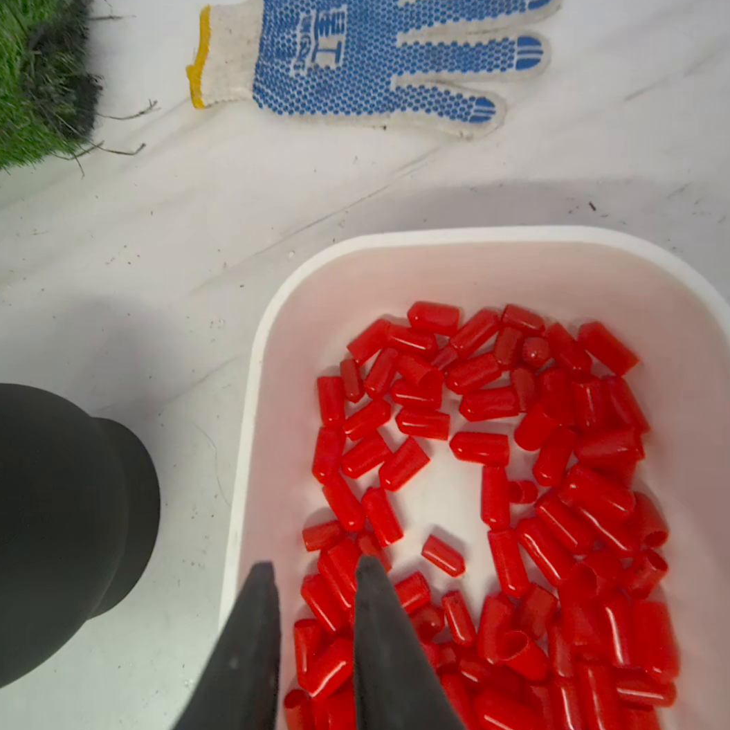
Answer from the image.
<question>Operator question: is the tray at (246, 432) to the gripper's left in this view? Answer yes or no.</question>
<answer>Yes</answer>
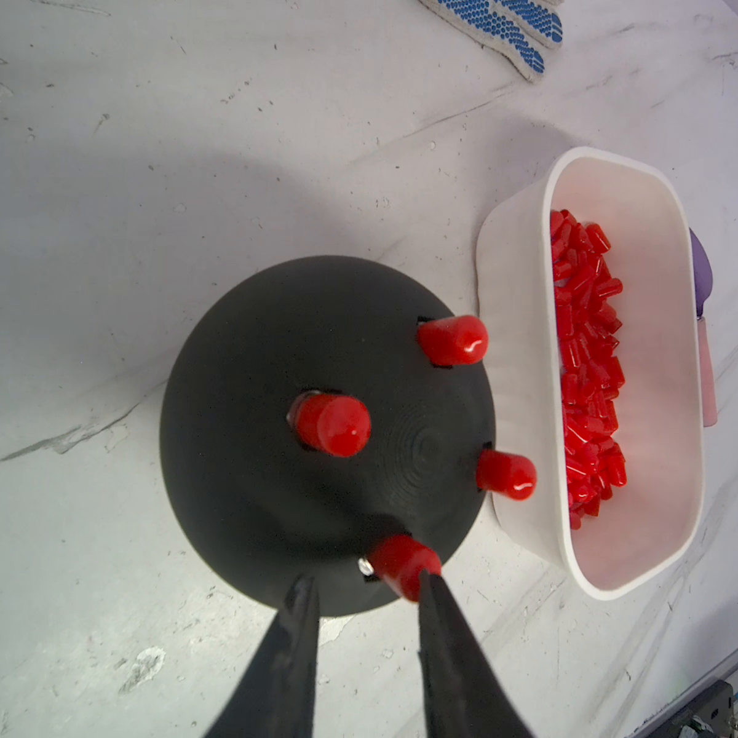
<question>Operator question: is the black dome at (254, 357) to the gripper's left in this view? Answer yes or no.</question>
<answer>Yes</answer>
